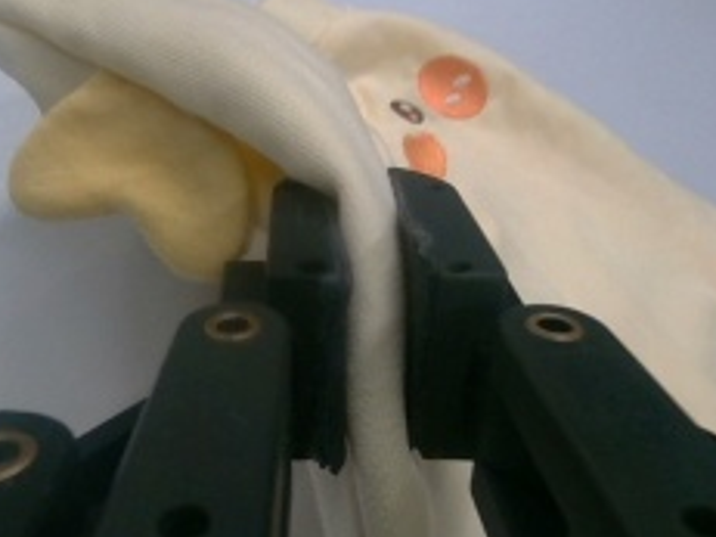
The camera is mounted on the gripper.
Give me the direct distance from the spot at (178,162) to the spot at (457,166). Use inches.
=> About 6.4 inches
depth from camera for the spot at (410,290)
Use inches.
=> About 3.8 inches
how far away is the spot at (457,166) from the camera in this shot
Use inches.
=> About 10.7 inches
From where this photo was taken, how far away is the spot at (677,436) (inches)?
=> About 2.5 inches
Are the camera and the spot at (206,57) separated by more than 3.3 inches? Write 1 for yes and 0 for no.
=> 1
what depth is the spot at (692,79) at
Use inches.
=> About 15.9 inches
